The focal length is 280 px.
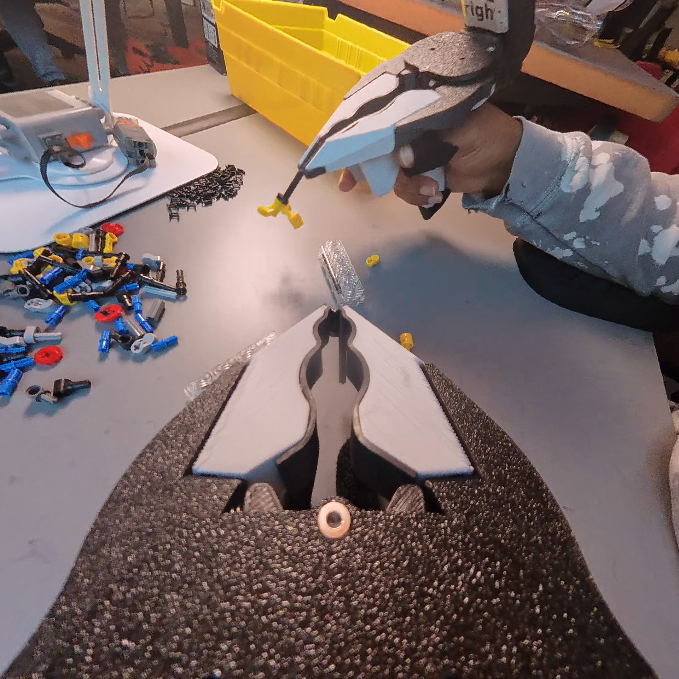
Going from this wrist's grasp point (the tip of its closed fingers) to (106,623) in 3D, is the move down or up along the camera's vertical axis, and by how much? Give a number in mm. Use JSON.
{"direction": "down", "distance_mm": 55}

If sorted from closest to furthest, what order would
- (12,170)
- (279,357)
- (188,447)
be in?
(188,447)
(279,357)
(12,170)

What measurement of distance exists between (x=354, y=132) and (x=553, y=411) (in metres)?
0.254

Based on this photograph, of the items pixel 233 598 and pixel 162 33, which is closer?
pixel 233 598

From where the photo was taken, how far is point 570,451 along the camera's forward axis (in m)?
0.205

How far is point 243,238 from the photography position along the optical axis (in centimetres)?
26.8

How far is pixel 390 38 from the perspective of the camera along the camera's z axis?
0.430 meters

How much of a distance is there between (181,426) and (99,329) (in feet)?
0.549

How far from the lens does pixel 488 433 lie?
7.3 centimetres

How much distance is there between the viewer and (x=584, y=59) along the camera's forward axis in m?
0.467

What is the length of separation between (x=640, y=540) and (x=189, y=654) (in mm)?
266

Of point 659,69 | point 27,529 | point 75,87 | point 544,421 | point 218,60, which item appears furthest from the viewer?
point 659,69

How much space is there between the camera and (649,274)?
27.5 cm

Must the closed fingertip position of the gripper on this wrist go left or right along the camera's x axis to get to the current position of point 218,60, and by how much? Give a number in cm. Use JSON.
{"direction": "left", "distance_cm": 20.5}

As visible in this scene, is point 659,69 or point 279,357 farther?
point 659,69

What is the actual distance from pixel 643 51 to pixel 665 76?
115.4 centimetres

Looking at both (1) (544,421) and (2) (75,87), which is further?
(2) (75,87)

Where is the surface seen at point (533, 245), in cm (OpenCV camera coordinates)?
(22.6, -10.9, 33.1)

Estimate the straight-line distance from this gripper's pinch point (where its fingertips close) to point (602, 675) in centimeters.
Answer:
13.4

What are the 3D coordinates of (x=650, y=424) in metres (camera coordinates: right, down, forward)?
(0.256, 0.070, 0.234)

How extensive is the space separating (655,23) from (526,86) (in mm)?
5181

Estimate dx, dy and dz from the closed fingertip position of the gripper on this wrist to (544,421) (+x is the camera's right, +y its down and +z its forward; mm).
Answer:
(156, 77, 64)

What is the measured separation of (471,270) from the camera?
1.016 ft

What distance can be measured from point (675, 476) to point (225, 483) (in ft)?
0.944

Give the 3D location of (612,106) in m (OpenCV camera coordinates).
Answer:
(0.424, -0.362, 0.443)

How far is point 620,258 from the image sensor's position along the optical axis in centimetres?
27.3

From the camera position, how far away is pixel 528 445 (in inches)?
7.95
